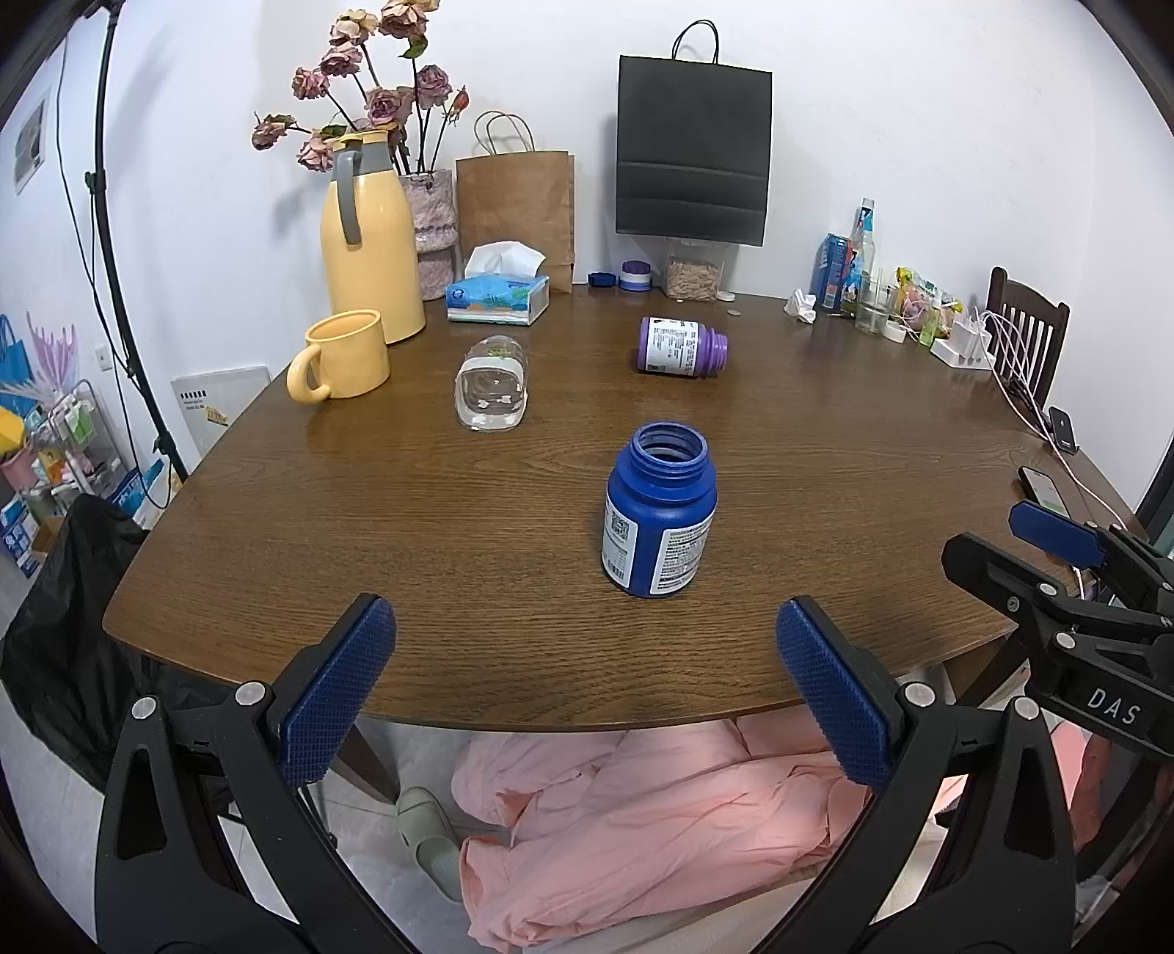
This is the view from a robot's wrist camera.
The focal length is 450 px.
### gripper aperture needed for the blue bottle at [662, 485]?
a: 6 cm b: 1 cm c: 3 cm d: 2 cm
a

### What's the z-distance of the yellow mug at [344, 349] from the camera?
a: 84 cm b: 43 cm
b

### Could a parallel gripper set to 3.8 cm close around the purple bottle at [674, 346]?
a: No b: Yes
a

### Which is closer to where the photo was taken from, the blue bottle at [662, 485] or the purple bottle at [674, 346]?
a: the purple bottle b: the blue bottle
b

